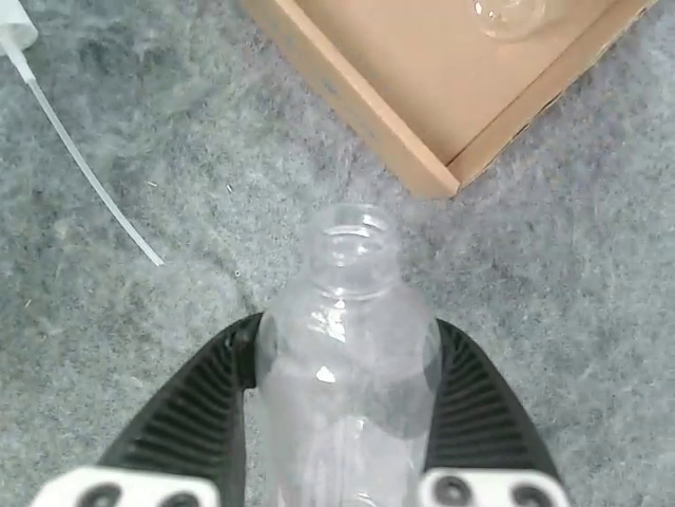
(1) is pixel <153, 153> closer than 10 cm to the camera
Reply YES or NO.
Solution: NO
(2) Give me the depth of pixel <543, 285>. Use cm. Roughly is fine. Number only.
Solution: 25
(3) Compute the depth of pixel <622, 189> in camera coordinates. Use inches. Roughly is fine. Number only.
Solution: 10
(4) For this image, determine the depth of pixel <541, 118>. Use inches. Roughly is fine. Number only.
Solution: 9
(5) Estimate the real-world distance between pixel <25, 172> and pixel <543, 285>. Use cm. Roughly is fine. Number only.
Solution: 25
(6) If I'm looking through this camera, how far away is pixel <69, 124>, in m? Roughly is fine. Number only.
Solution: 0.21
